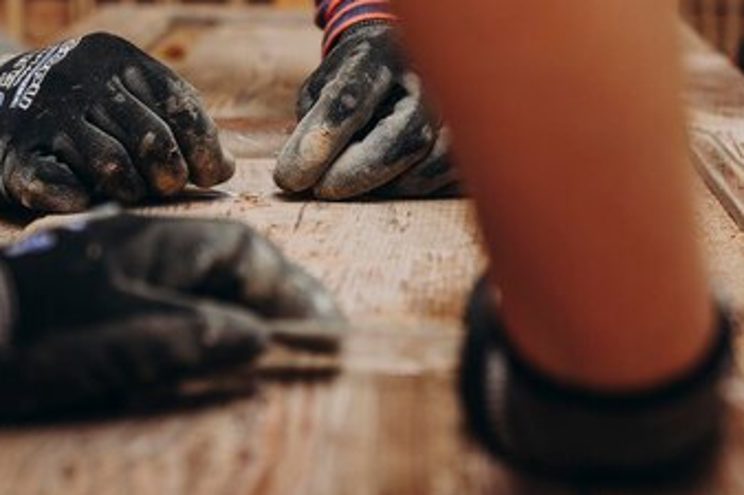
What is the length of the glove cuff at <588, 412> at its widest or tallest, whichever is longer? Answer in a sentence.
The longest visible dimension of the glove cuff at <588, 412> is 11 cm.
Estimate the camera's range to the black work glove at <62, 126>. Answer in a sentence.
Along the camera's viewing axis, the black work glove at <62, 126> is 120 cm out.
